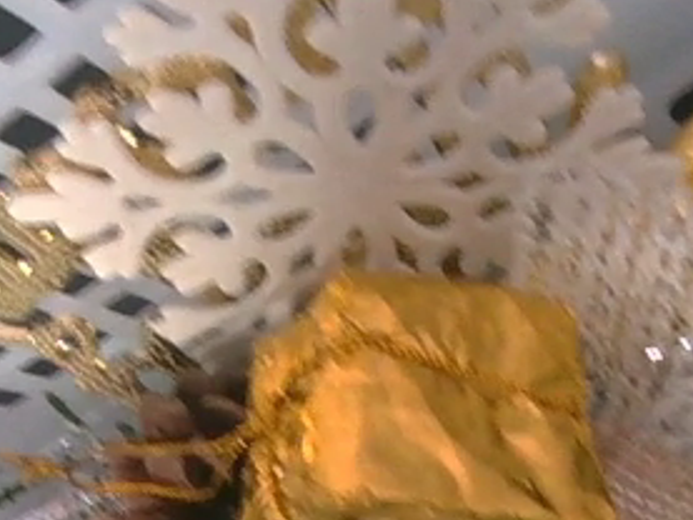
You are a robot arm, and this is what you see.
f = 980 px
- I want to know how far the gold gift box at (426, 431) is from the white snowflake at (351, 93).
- The 3D distance between the gold gift box at (426, 431) and the white snowflake at (351, 93) comes to 4.3 cm.
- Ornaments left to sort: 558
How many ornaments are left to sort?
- 558 ornaments
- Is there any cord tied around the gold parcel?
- Yes, a gold cord.
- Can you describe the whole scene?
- A shiny gold-wrapped parcel tied with gold cord sits in front of a white cut-out snowflake. Glittery gold and silvery decorations lie around them, and a pale surface with a grid of holes, like a plastic basket, is visible behind.
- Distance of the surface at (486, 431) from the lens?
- The distance from the camera to the surface at (486, 431) is 11.0 cm.
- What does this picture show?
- It shows a close-up of festive decorations, including a white snowflake ornament and a shiny gold-wrapped parcel ornament, in what looks like a light-coloured basket with holes.
